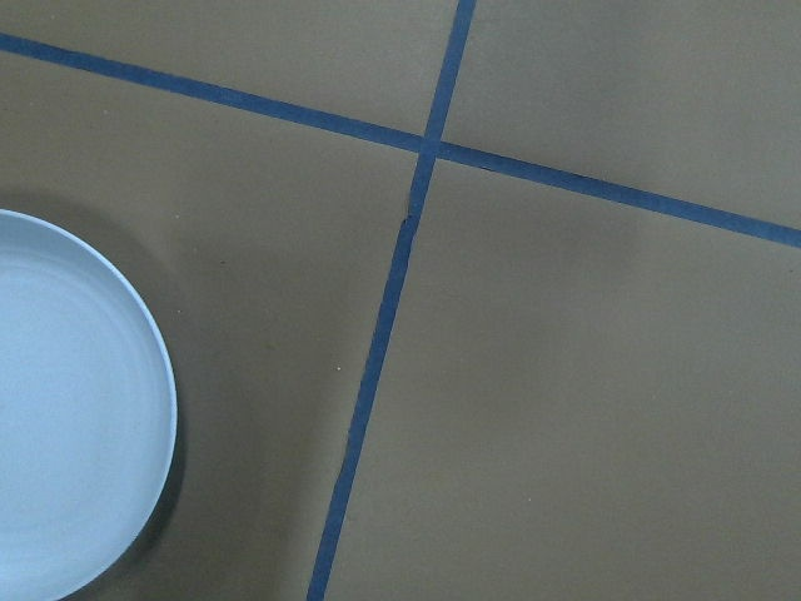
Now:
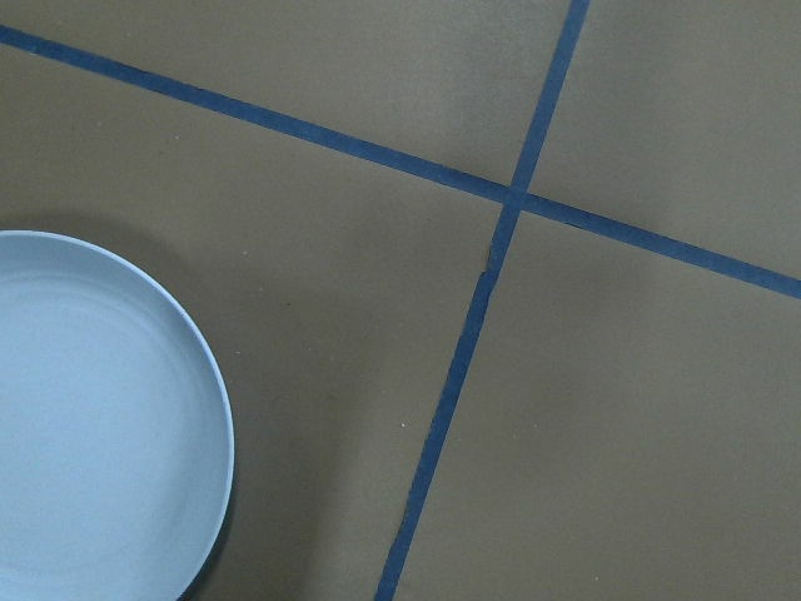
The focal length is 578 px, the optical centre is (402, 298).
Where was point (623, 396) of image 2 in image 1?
[544, 327]
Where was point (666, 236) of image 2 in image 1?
[575, 172]
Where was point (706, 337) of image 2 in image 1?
[619, 266]
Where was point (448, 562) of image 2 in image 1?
[390, 494]
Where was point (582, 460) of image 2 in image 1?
[509, 389]
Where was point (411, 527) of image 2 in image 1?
[353, 464]
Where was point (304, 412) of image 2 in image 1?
[245, 363]
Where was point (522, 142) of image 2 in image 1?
[432, 92]
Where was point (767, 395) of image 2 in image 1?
[680, 316]
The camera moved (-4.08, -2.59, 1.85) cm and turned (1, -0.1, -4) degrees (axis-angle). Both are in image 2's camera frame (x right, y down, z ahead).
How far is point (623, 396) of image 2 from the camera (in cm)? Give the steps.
Same point in image 1: (544, 327)
Lens distortion: small
With the camera's turn undone = (544, 327) rotated by (-1, 0.1, 4) degrees = (543, 347)
Parallax in x = 543 − 623 = -80 px
Pixels from centre = 543 − 402 = 141 px
Depth = (focal length × move right − pixels from centre × move ahead) ÷ parallax = (578 × (-4.08) − 141 × 1.85) ÷ (-80) = (-2358.24 − 260.85) ÷ (-80) = -2619.09 ÷ (-80) = 32.7 cm
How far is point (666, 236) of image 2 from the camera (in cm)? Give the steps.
Same point in image 1: (575, 172)
Lens distortion: small
With the camera's turn undone = (575, 172) rotated by (-1, 0.1, 4) degrees = (583, 195)
Parallax in x = 583 − 666 = -83 px
Pixels from centre = 583 − 402 = 181 px
Depth = (focal length × move right − pixels from centre × move ahead) ÷ parallax = (578 × (-4.08) − 181 × 1.85) ÷ (-83) = (-2358.24 − 334.85) ÷ (-83) = -2693.09 ÷ (-83) = 32.4 cm
